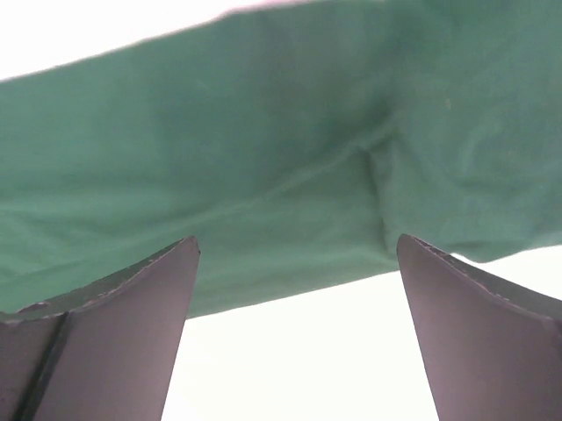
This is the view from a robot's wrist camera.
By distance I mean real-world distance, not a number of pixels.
Straight-line distance, pixel (423, 153) to pixel (341, 275): 12 centimeters.
In this image, the depth of pixel (68, 245) is roughly 25 centimeters.
From the viewpoint of this photo, pixel (30, 177) is 22 centimeters away.
Going straight from pixel (52, 77) to pixel (30, 177) covers 7 centimeters.
In camera coordinates, pixel (259, 38) has a depth of 20 centimeters.
The z-distance from the camera to pixel (423, 153) is 24 centimeters.
